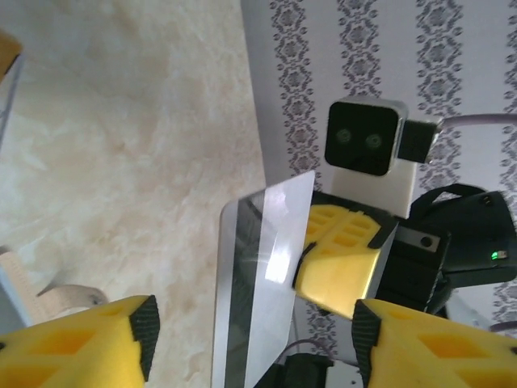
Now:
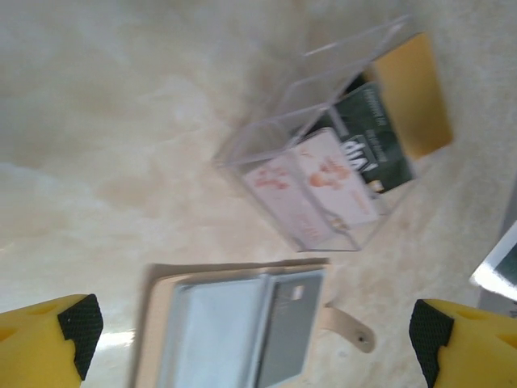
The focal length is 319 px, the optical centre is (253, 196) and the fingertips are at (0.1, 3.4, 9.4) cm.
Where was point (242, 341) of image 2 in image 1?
out of view
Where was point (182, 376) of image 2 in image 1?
out of view
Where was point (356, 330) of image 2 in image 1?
[88, 295]
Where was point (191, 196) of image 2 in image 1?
out of view
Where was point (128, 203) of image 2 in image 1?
out of view
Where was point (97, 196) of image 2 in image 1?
out of view
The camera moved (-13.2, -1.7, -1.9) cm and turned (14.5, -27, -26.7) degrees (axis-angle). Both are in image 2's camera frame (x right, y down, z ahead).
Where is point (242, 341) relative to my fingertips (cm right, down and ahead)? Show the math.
Same point in image 1: out of view, so can't triangulate
Depth by eye ≈ 21.8 cm
Right of the camera = (x - centre x) * depth / focal length = (242 - 253) * 21.8 / 319 = -0.8 cm
Down from the camera = (y - centre y) * depth / focal length = (341 - 196) * 21.8 / 319 = 9.9 cm
Offset = (right, down, depth) - fingertips = (-0.8, 9.9, 21.8) - (0.1, 3.4, 9.4) = (-0.9, 6.5, 12.4) cm
If I closed now, would that point be between the fingertips? no
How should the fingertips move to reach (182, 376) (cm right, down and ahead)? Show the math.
Same point in image 1: out of view, so can't triangulate
Depth by eye ≈ 19.1 cm
Right of the camera = (x - centre x) * depth / focal length = (182 - 253) * 19.1 / 319 = -4.3 cm
Down from the camera = (y - centre y) * depth / focal length = (376 - 196) * 19.1 / 319 = 10.8 cm
Offset = (right, down, depth) - fingertips = (-4.3, 10.8, 19.1) - (0.1, 3.4, 9.4) = (-4.4, 7.4, 9.7) cm
If I closed now, would that point be between the fingertips? no
